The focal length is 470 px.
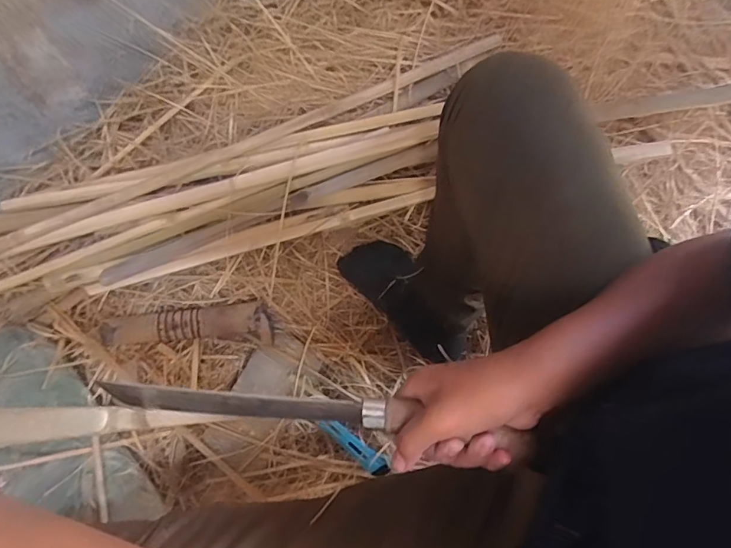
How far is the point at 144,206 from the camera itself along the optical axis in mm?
778

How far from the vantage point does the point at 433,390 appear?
360 millimetres

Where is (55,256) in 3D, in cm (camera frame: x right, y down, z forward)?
(-53.6, -3.1, 82.1)

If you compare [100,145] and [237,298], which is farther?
[100,145]

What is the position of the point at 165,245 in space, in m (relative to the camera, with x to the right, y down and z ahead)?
(-0.332, -0.048, 0.787)

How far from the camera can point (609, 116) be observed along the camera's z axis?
28.68 inches

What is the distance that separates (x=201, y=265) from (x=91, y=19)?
0.42 m

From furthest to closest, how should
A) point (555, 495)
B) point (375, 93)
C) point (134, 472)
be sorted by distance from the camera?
point (375, 93), point (134, 472), point (555, 495)

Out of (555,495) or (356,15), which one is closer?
(555,495)

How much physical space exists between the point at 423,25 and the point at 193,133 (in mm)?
434

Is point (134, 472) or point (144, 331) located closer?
point (134, 472)

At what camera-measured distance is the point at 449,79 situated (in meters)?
0.78

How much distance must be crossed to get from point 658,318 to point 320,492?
52.6cm

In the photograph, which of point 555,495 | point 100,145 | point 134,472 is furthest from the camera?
point 100,145

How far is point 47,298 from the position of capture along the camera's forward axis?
0.82 metres

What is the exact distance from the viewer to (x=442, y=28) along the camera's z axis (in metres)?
0.77

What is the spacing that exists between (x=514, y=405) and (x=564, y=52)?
0.65 meters

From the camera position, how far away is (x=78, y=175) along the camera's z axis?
855mm

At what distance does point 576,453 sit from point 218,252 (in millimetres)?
603

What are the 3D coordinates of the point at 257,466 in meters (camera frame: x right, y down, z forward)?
(-0.159, 0.282, 0.699)

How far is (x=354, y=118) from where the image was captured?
803mm

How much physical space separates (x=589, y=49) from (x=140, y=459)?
972mm

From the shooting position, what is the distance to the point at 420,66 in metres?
0.77
